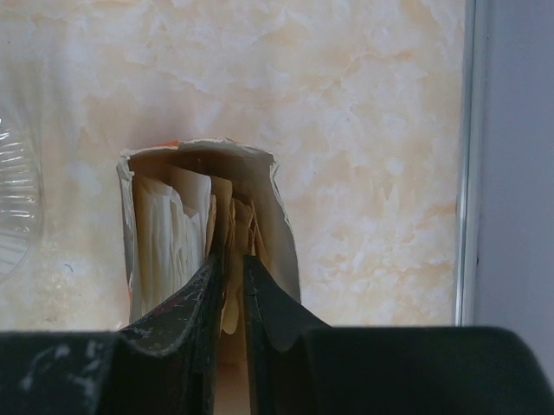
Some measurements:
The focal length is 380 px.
Operator: The spot at (449, 308) — depth?
Robot: approx. 0.349 meters
Operator: Tell me the distance from the viewpoint to the spot at (264, 287).
Robot: approx. 0.106 meters
Operator: Depth reading at the spot at (90, 37)?
Robot: approx. 0.214 meters
Operator: Please tell me the depth of the spot at (54, 372) as seen from the camera.
Robot: approx. 0.029 meters
Operator: Please report the distance between the lens and the spot at (207, 316).
Robot: approx. 0.094 meters
